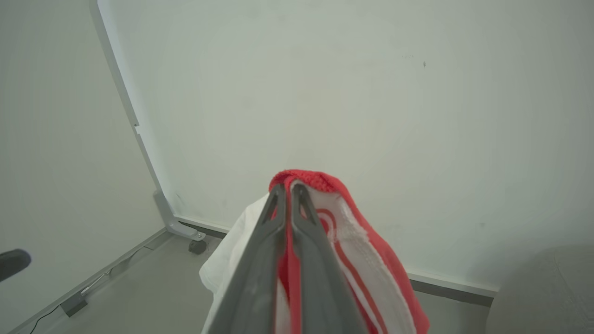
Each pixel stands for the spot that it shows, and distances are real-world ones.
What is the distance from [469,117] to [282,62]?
414mm

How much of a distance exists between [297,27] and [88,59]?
2.201ft

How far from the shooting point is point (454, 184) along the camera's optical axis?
48.2cm

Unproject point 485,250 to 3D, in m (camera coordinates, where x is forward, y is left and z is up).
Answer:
(0.510, -0.440, -0.156)

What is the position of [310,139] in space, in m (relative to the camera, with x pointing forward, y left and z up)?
(0.590, -0.034, 0.118)

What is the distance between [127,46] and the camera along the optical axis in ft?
2.386

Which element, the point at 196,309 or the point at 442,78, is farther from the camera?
the point at 196,309

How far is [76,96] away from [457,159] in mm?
1046

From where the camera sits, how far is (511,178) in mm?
429

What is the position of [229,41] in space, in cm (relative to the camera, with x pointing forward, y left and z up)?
(57.0, 17.2, 36.5)

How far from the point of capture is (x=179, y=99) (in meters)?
0.730

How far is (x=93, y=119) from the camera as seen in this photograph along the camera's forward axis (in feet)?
2.297

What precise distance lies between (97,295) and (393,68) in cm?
114.2

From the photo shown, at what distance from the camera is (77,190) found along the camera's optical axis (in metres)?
0.696

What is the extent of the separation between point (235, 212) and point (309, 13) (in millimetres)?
660

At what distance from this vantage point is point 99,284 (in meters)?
0.793

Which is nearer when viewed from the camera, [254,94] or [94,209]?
[254,94]

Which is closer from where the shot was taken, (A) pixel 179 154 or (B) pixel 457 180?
(B) pixel 457 180

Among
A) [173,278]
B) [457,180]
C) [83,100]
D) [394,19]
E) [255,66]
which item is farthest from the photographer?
[173,278]

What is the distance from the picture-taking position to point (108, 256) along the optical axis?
0.805 metres

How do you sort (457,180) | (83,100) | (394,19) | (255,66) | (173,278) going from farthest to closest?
(173,278), (83,100), (255,66), (457,180), (394,19)

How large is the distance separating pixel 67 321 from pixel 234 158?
0.760 m

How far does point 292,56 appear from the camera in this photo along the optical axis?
519 millimetres
